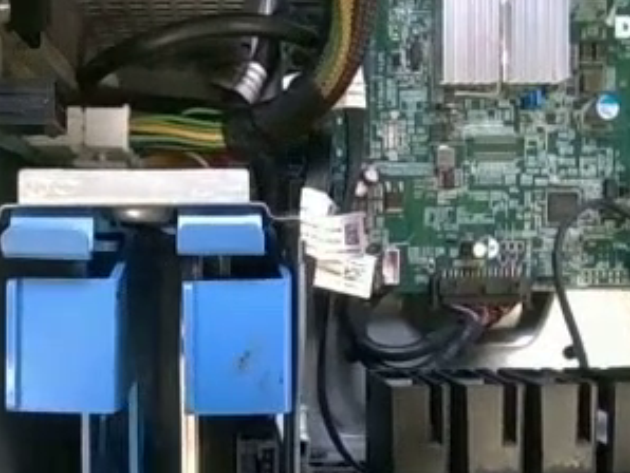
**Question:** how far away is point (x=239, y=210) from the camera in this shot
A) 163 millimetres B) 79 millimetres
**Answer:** A) 163 millimetres

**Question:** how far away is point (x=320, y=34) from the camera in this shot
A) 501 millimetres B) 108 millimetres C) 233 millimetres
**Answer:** C) 233 millimetres

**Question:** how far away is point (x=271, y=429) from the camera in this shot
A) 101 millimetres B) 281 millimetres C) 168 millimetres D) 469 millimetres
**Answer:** C) 168 millimetres

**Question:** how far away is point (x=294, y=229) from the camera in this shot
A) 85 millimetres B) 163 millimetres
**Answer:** B) 163 millimetres

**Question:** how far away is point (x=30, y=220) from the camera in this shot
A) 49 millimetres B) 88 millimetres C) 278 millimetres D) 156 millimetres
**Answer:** D) 156 millimetres

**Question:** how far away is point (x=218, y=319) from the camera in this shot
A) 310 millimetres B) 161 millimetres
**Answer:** B) 161 millimetres

